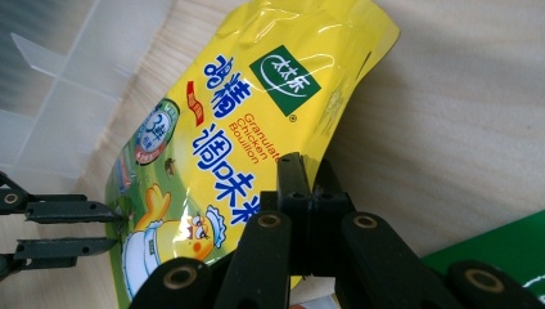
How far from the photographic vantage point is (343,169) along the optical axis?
4.72 inches

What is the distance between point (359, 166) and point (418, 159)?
0.022 m

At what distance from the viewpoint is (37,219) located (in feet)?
0.486

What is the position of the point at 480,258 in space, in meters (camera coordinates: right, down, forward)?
(0.064, 0.032, 0.085)

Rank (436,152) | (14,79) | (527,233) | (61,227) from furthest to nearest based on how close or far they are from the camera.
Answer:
(14,79) > (61,227) > (436,152) > (527,233)

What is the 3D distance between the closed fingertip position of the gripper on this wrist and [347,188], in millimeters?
24

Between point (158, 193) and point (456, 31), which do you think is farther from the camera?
point (158, 193)

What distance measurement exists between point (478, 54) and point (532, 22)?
1.7cm

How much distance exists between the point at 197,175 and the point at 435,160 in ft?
0.312

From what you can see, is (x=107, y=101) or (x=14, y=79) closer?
(x=107, y=101)

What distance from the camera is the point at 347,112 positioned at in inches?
4.94

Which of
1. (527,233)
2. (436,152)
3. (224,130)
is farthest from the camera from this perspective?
(224,130)

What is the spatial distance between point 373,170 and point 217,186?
0.063m

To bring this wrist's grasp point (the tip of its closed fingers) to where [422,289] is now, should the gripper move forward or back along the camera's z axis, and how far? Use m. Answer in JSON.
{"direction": "back", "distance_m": 0.064}

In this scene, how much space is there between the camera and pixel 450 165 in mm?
98

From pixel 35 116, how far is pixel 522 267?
0.274m

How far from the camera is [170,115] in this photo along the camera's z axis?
6.21 inches

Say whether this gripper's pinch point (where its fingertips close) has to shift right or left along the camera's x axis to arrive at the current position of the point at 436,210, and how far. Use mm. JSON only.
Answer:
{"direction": "right", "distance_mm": 48}

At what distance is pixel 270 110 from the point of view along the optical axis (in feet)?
0.366

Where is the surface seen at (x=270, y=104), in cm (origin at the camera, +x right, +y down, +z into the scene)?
(-0.1, -2.0, 11.2)

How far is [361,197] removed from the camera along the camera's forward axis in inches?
4.43

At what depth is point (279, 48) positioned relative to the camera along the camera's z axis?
0.118 metres

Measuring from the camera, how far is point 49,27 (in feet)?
0.939

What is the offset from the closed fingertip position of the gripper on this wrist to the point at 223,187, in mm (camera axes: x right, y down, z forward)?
(-29, 7, 1)

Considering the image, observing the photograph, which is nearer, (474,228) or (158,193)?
(474,228)

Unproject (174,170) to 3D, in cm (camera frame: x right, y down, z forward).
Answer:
(-4.8, 0.8, 13.6)

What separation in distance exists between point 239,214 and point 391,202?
57 millimetres
